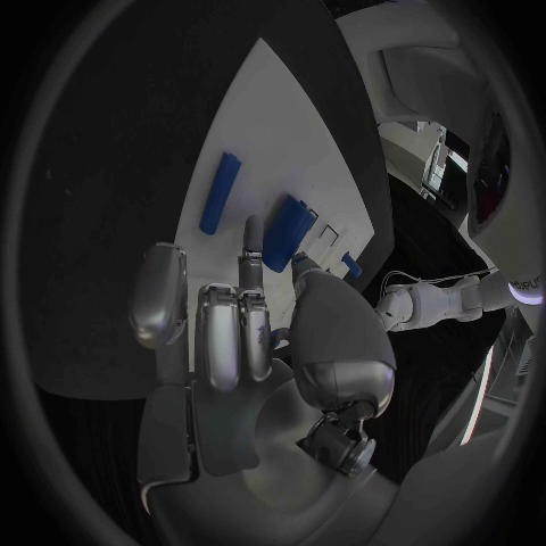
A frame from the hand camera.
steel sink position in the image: Not in view.
the spot at <344, 150> depth: 5.9 inches.
estimated 3D distance, the spot at <279, 123> to the spot at <339, 167>: 3.8 inches.
